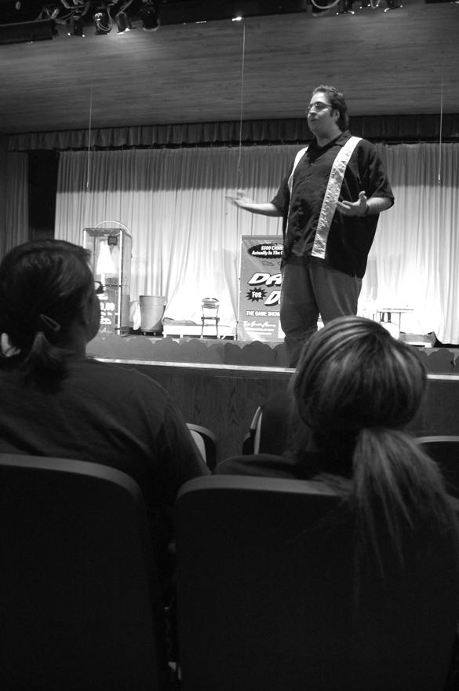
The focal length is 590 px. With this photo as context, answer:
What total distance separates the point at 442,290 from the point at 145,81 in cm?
464

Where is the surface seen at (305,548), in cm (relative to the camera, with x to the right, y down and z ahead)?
(9, 23, 68)

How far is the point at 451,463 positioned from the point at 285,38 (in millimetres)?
5369

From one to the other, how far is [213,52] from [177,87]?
1.06 metres

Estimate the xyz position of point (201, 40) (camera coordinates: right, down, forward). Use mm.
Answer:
(-267, -2880, 5598)

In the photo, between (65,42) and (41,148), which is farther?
(41,148)

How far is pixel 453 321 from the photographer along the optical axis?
26.3 feet

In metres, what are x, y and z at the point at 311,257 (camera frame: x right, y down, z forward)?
(0.31, -0.33, 2.26)

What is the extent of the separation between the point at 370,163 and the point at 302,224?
0.35 metres

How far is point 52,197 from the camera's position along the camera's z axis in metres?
9.31

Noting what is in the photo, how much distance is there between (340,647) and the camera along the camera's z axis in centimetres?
71

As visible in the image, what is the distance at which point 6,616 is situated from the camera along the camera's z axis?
80 cm

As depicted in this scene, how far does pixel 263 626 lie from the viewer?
728 mm

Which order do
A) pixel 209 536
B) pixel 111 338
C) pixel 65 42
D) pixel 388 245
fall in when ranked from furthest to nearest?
pixel 388 245 > pixel 65 42 > pixel 111 338 > pixel 209 536

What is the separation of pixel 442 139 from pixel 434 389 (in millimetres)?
6715

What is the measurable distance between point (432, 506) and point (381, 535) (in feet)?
0.21

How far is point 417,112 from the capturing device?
721 centimetres

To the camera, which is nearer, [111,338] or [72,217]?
[111,338]

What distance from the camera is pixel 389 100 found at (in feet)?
22.5

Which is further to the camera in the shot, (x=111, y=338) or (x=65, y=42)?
(x=65, y=42)

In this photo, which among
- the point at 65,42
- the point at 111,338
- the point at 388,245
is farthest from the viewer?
the point at 388,245

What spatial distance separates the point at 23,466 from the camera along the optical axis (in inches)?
27.5

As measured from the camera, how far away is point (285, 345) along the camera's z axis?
7.86 ft
